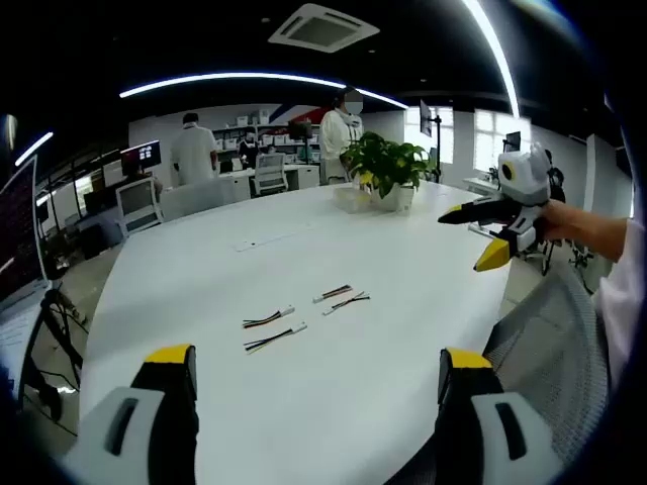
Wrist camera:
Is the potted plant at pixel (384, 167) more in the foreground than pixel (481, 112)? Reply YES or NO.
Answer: YES
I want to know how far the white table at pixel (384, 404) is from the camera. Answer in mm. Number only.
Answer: 192
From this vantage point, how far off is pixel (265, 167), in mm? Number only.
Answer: 3006
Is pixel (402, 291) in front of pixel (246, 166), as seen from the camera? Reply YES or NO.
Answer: YES
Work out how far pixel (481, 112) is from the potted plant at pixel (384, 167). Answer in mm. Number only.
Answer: 5828
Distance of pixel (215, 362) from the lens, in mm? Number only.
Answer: 245
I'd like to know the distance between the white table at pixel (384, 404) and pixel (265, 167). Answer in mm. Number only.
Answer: 3301
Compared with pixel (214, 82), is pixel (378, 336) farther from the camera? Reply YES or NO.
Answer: NO
